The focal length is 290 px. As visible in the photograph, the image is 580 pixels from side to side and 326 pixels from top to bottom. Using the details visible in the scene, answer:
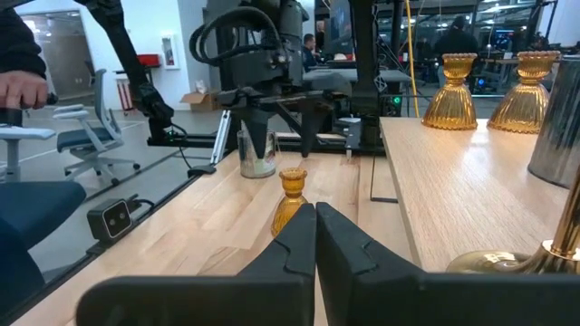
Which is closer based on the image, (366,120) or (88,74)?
(366,120)

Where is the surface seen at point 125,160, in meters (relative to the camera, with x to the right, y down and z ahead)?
(-1.673, -0.037, 3.009)

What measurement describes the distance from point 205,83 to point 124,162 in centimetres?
323.4

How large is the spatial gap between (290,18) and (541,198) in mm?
330

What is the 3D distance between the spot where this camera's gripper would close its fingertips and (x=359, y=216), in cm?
37.6

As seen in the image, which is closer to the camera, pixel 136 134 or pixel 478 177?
pixel 478 177

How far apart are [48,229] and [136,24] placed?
5.151 meters

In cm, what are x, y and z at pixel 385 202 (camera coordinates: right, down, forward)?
(16.8, 6.6, 50.6)

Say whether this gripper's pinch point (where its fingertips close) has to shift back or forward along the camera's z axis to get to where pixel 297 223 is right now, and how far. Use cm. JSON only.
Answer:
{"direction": "back", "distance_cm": 2.5}

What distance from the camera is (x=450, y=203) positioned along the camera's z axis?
202mm

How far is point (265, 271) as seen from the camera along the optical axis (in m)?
0.059

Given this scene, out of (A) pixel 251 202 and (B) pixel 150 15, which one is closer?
(A) pixel 251 202

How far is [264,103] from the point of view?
0.407 meters

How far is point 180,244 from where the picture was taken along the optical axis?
0.413 m

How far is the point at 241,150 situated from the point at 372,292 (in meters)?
0.581

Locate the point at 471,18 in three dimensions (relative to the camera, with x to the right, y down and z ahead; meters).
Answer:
(3.161, -2.511, 5.007)

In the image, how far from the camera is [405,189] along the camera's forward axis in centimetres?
22.5

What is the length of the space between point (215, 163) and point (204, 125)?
432.3 cm

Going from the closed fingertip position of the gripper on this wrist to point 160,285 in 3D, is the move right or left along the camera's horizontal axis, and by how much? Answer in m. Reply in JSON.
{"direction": "left", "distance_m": 0.025}

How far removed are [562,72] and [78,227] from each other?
2.531 meters

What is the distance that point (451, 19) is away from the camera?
5.116 meters

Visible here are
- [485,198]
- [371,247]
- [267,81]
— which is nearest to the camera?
[371,247]

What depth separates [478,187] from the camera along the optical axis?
222 millimetres

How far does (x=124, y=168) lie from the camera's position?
3.107 metres

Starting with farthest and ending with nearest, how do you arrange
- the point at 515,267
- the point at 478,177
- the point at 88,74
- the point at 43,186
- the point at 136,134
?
the point at 88,74 → the point at 136,134 → the point at 43,186 → the point at 478,177 → the point at 515,267

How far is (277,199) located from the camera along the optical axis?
530 mm

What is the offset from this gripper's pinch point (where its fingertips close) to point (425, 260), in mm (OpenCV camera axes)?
(60, 31, 41)
